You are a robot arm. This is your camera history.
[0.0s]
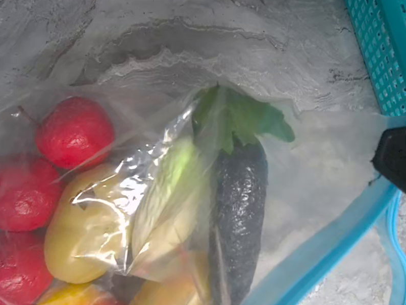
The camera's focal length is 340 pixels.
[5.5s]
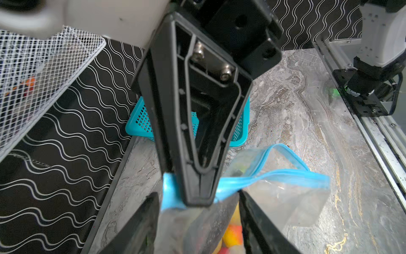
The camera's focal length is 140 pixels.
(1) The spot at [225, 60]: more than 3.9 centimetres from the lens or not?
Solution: Yep
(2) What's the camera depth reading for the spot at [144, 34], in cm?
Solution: 9.3
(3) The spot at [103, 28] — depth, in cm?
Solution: 8.3
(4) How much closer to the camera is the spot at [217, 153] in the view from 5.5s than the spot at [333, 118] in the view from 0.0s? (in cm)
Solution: 26.5
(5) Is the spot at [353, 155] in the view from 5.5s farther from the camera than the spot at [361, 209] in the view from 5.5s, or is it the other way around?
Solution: spot at [353, 155] in the view from 5.5s
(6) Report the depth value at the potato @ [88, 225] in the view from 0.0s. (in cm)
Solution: 25.9
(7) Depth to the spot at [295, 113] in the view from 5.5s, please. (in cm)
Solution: 47.0
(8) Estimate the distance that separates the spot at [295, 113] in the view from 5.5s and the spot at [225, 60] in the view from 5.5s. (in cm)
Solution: 49.1
